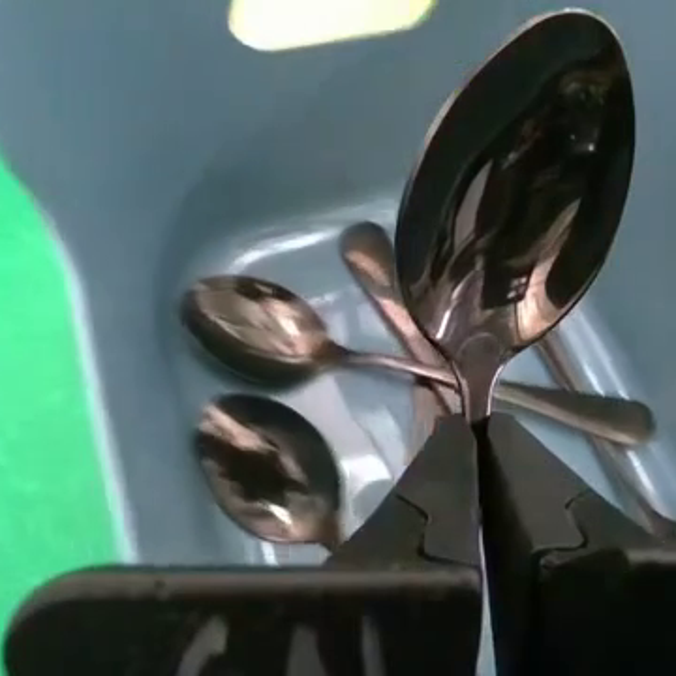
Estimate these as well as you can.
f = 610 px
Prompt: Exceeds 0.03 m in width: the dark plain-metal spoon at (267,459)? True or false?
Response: true

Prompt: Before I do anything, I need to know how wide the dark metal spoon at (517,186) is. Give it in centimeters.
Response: 5.7 cm

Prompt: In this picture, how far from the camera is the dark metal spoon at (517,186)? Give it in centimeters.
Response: 10.5 cm

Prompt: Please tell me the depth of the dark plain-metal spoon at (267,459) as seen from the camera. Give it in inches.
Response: 7.8 in

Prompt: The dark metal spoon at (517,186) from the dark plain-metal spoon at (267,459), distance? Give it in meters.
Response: 0.130 m

